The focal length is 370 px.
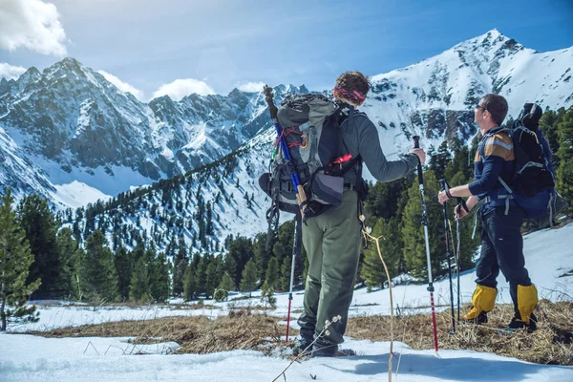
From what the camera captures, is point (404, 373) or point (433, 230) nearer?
point (404, 373)

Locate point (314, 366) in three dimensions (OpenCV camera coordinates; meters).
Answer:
(0.18, 1.10, 2.33)

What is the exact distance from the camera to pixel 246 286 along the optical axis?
59.3 metres

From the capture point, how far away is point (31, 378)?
1.76 m

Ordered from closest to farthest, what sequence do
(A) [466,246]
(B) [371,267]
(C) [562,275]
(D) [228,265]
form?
(C) [562,275] → (A) [466,246] → (B) [371,267] → (D) [228,265]

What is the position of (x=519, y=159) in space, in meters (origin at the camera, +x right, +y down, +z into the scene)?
(2.20, -0.29, 3.52)

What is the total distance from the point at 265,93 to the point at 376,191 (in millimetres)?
59305

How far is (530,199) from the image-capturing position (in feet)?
11.5

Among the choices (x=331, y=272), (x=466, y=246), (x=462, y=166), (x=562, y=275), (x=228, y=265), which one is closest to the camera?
(x=331, y=272)

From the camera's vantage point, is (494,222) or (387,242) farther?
(387,242)

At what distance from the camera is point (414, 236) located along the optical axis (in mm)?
34469

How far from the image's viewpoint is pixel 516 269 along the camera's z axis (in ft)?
11.6

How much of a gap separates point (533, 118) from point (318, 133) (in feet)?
7.17

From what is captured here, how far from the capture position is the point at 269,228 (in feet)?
11.2

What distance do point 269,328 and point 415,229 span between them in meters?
32.0

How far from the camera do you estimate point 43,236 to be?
29.0 m

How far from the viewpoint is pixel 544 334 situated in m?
2.92

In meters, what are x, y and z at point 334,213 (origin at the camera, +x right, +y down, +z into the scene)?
(0.42, 0.19, 3.21)

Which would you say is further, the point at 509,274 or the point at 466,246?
the point at 466,246

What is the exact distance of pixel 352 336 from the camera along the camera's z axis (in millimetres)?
4332

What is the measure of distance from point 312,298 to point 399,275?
3952 centimetres

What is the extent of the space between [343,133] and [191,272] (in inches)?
2658

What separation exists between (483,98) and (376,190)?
5928 centimetres
